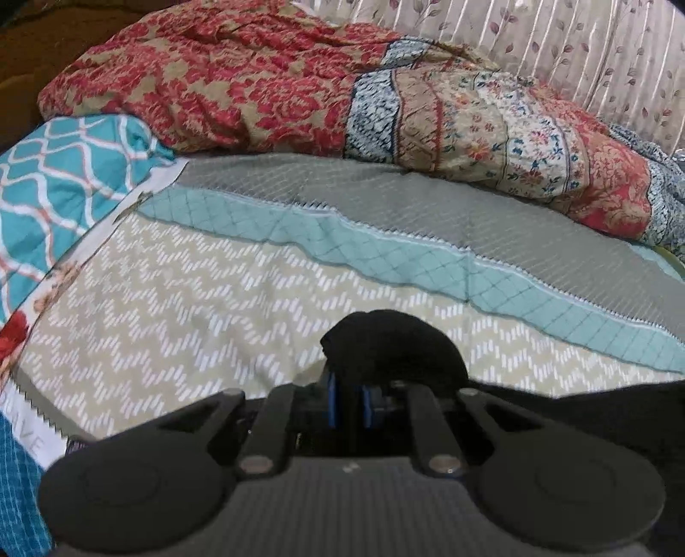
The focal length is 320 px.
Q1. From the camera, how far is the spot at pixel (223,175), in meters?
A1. 0.420 meters

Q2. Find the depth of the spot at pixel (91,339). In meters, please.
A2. 0.229 meters

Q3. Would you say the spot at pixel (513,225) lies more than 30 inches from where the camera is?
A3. nope

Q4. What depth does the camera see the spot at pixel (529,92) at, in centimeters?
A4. 54.9 centimeters

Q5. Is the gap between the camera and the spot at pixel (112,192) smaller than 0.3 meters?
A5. nope

